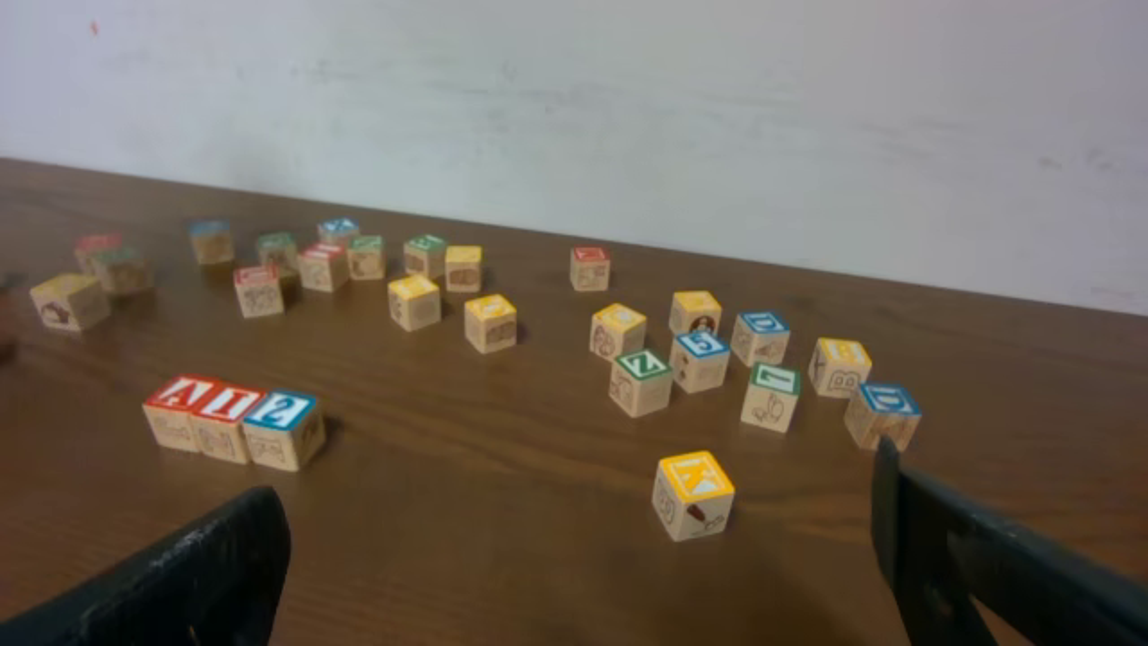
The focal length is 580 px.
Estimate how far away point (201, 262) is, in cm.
52.7
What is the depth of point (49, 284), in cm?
42.2
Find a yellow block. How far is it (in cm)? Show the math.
Position in the image: (691, 469)
Opposite edges: (669, 482), (722, 470)
Size in the image = sqrt((722 - 669)^2 + (482 - 470)^2) = 54 px
Actual size ≈ 2.9 cm
Depth = focal length * actual size / size in the image = 580 * 2.9 / 54 = 31.1 cm
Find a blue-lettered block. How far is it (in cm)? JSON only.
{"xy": [883, 413], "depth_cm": 35.3}
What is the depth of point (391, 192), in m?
0.66
